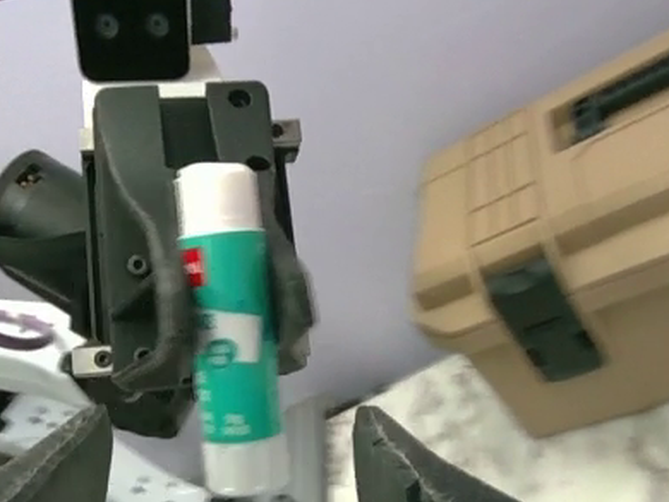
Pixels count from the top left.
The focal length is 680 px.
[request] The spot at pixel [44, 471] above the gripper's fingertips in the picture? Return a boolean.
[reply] False
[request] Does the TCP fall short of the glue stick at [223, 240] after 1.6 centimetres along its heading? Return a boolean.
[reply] True
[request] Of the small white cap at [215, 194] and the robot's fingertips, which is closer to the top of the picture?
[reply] The small white cap at [215, 194]
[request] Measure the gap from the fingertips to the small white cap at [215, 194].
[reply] 5 centimetres
